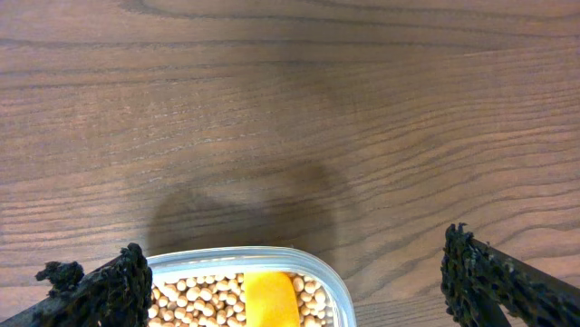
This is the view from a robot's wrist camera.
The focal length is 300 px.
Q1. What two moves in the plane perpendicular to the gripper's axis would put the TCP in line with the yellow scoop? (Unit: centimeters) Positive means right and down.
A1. [-1.0, 6.8]

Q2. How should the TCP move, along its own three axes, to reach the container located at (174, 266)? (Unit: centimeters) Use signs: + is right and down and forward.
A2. [-6.1, 4.7, 4.9]

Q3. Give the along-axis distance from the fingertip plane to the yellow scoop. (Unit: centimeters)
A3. 4.8

